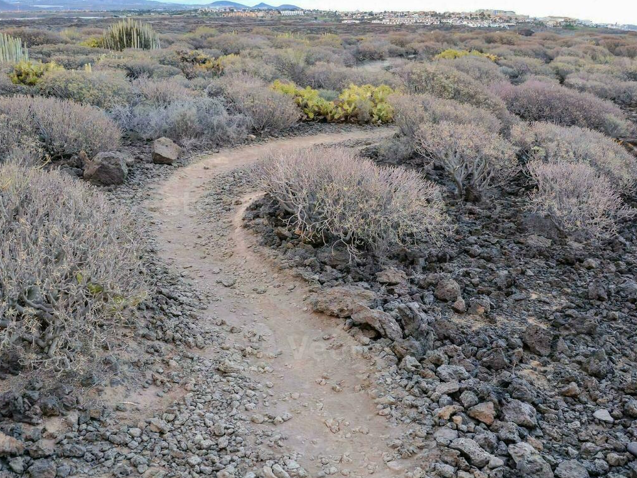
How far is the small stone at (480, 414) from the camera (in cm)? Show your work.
Opposite edges: (467, 413), (496, 413)
True span ~ 17.8 cm
Span in pixels = 496 - 467 = 29 px
Focal length ~ 540 px
Depth = focal length * true span / span in pixels = 540 * 17.8 / 29 = 331.4 cm
